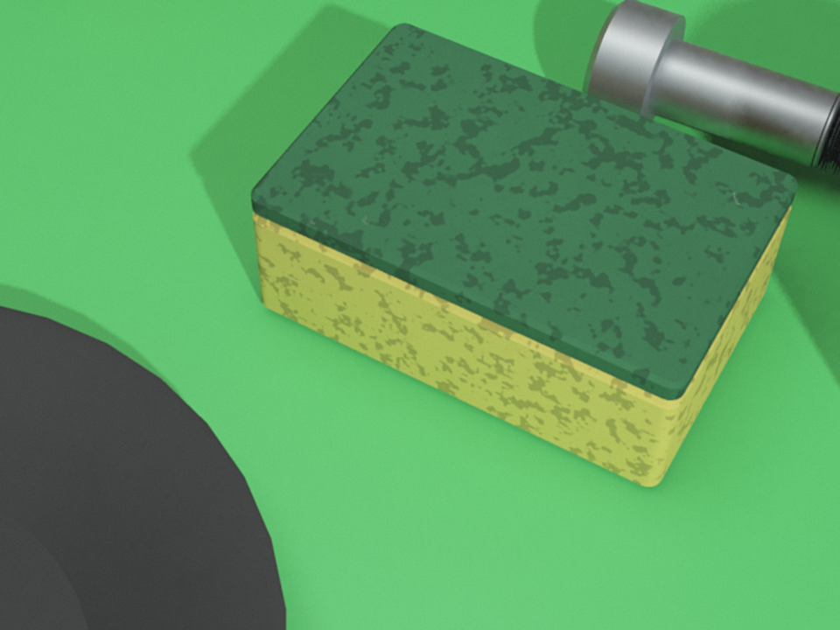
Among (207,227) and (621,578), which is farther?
(207,227)

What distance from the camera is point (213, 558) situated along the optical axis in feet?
0.976

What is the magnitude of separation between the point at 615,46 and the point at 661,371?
10.6 centimetres

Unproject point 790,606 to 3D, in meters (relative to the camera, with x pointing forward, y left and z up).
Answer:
(0.311, -0.076, -0.060)

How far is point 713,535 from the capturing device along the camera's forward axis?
320 mm

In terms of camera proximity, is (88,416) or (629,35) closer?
(88,416)

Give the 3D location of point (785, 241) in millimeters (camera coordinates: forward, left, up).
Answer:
(371, -89, 18)

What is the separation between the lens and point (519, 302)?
308 millimetres

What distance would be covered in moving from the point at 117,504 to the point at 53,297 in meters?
0.068

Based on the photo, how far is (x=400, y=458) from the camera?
0.331m

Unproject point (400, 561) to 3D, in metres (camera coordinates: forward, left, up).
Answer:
(0.316, 0.004, -0.051)

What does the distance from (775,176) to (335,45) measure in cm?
13.5

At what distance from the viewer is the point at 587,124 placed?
0.339 metres

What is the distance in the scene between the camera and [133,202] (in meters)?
0.375

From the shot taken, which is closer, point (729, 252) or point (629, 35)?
point (729, 252)

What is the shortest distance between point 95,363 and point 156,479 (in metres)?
0.030

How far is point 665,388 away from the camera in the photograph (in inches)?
11.69

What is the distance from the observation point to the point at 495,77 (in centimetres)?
34.8

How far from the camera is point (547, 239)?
31.8 centimetres

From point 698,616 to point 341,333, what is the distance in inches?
3.94

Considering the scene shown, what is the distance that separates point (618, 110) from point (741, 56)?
3.33 inches
